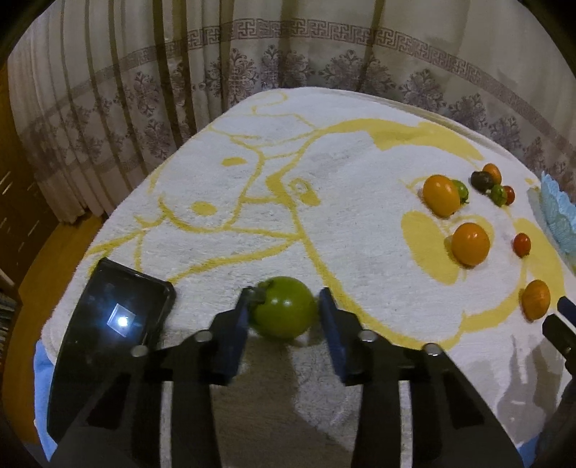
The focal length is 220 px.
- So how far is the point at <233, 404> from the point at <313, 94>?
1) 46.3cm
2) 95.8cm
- 1
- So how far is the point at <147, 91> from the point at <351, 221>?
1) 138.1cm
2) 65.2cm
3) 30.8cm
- 2
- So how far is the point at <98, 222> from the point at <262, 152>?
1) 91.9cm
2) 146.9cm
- 2
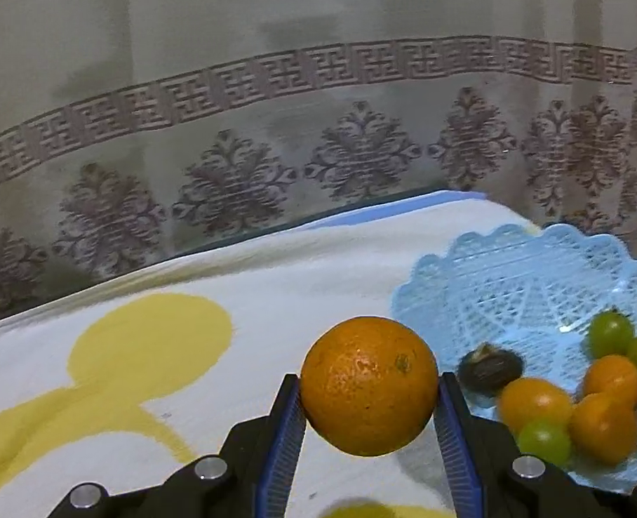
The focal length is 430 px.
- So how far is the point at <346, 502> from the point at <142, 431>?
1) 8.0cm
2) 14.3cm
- 2
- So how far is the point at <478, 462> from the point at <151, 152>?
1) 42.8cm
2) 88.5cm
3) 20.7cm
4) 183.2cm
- 1
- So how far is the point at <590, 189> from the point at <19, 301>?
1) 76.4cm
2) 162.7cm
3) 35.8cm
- 1
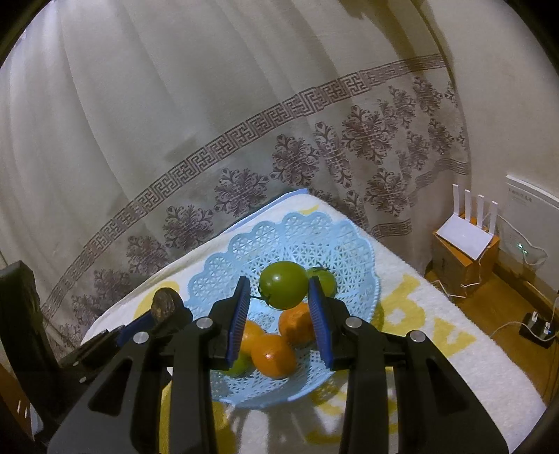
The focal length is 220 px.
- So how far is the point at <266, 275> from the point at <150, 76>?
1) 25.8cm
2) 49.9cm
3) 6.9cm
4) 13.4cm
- 2
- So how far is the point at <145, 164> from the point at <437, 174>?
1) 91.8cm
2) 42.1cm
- 1
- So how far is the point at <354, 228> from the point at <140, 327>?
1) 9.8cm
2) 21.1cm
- 2
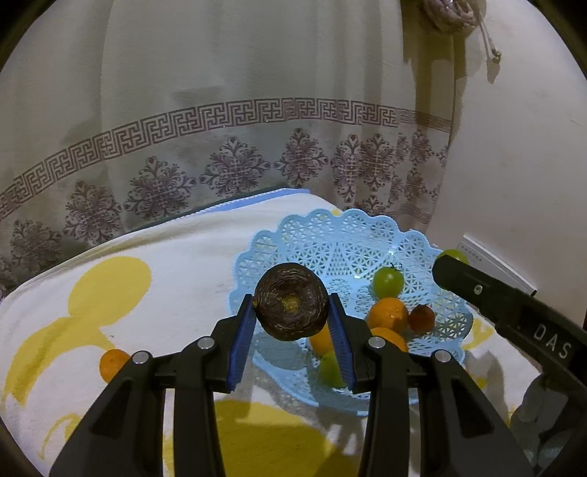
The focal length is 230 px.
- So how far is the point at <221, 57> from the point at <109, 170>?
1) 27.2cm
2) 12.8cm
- 1
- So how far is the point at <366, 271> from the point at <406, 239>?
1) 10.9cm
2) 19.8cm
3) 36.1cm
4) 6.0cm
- 4
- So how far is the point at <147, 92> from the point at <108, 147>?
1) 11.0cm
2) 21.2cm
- 1
